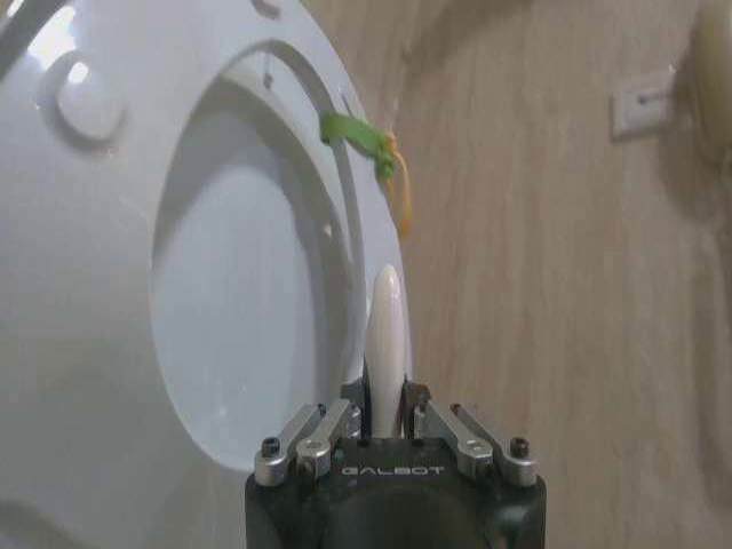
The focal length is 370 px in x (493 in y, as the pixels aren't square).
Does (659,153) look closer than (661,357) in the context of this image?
No

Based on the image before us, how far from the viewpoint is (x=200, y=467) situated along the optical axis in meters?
0.26

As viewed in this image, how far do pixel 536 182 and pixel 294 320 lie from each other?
57.6cm

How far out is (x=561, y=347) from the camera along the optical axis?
63.2 centimetres

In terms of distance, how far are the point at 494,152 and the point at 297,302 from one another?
1.999ft

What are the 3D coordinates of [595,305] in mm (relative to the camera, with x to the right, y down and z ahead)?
(380, 34, 618)

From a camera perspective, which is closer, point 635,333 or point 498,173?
point 635,333

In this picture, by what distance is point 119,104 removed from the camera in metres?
0.24

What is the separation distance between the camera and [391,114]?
3.664 feet

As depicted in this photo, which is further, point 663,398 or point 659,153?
point 659,153

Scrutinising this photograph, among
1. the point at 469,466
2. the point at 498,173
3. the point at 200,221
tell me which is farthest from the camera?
the point at 498,173

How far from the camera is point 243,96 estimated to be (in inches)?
15.70

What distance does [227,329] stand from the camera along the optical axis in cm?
36.1

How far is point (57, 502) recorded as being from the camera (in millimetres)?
209

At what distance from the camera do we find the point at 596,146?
0.69 meters

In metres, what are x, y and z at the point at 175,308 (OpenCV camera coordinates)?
(-0.172, 0.020, 0.329)

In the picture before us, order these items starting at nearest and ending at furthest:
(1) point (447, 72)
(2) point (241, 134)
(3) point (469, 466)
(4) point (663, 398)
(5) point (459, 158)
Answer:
(3) point (469, 466) < (2) point (241, 134) < (4) point (663, 398) < (5) point (459, 158) < (1) point (447, 72)

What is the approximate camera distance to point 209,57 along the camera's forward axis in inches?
11.95

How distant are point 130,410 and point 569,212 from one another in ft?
2.37

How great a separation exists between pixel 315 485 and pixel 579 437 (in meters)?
0.58

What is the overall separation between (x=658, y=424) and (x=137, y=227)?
0.65m

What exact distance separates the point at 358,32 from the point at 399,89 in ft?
0.64

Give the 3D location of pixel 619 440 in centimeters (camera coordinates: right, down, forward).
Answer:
(36.9, 17.9, 54.0)
